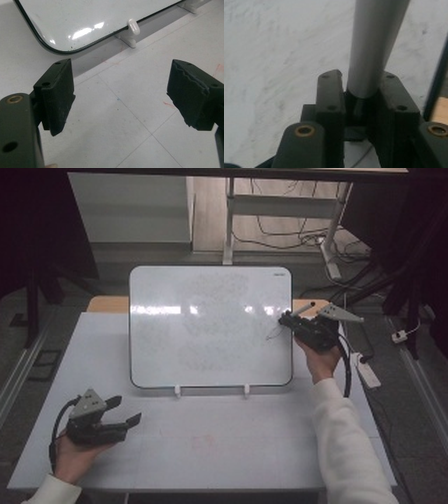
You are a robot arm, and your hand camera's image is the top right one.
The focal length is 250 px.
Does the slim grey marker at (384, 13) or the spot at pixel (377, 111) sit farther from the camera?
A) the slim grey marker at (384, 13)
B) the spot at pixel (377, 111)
B
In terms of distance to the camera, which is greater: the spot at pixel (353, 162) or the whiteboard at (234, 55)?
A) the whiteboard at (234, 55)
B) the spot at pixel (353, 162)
A
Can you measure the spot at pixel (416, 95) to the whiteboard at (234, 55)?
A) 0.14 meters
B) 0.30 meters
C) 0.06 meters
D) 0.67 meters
A
